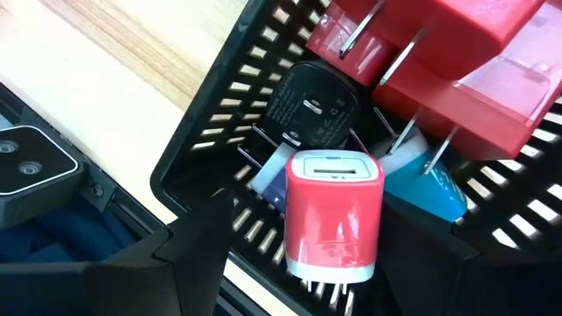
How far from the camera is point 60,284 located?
0.035 metres

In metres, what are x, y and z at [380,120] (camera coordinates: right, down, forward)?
(0.042, -0.016, 0.121)

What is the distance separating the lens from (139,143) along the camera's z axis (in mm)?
169

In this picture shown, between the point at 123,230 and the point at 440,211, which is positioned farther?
the point at 123,230

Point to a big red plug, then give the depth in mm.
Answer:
[439,61], 80 mm

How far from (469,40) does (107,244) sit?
0.219m

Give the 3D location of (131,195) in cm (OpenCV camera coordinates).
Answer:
(-9.5, 2.4, 18.0)

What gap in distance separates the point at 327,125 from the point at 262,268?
0.189 ft

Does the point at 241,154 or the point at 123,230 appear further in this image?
the point at 123,230

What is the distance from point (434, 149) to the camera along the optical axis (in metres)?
0.103

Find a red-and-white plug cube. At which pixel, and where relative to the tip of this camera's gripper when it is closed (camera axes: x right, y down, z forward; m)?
(335,213), offset (0.005, -0.003, -0.029)

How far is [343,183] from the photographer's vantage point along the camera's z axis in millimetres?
80

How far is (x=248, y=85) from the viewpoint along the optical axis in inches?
4.44

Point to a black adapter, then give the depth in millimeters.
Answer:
(313, 111), 104 millimeters

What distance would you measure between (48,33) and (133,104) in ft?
0.221

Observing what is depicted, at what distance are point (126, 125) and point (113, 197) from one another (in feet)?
0.162

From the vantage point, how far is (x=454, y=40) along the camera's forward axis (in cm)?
6.8

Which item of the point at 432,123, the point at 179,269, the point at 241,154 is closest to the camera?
the point at 179,269

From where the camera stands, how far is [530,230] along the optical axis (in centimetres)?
9.1

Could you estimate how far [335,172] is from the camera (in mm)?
84
